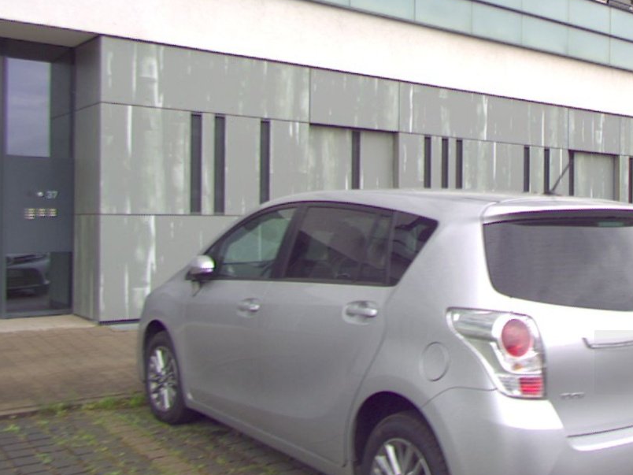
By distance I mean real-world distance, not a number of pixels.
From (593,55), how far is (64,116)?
9362mm

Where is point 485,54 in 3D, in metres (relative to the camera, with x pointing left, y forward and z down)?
(-2.80, 12.60, -2.91)

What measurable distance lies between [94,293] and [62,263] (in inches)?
41.9

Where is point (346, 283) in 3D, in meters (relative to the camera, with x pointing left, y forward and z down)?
(-0.15, 3.87, 0.22)

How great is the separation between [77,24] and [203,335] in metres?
5.47

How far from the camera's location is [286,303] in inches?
168

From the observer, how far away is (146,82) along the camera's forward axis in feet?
32.1

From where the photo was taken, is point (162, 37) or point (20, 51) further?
point (20, 51)

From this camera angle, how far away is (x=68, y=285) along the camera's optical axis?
417 inches

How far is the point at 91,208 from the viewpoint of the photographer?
394 inches

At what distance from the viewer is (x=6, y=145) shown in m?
10.0

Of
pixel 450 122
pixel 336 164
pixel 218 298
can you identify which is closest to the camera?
pixel 218 298

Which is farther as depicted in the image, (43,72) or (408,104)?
(408,104)

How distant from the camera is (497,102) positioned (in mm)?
12788

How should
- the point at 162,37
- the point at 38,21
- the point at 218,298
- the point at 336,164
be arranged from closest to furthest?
the point at 218,298 → the point at 38,21 → the point at 162,37 → the point at 336,164

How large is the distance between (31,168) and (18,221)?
0.63 meters

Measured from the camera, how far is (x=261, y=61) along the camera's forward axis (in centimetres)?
1056

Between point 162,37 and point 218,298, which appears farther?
point 162,37

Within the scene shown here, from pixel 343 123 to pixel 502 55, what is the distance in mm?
3454

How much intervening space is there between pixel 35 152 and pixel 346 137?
402cm

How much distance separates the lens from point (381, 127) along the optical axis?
38.0ft

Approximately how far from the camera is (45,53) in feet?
34.7

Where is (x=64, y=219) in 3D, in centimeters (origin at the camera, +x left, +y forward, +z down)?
(307, 1038, -22)
